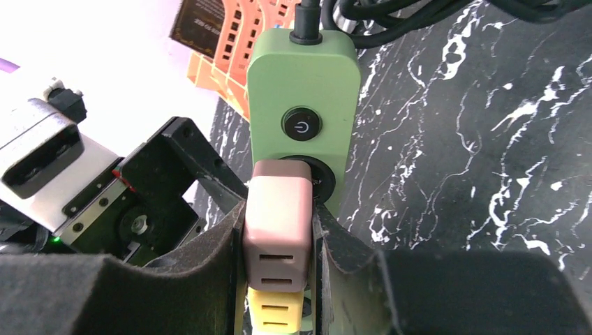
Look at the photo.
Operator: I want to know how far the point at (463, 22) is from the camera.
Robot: 29.1 cm
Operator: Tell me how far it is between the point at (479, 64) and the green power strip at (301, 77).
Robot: 24.4 cm
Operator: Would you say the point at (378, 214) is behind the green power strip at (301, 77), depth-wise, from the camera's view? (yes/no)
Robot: Yes
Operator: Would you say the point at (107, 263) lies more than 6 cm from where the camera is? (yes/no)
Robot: No
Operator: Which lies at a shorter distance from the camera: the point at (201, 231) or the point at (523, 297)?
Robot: The point at (523, 297)
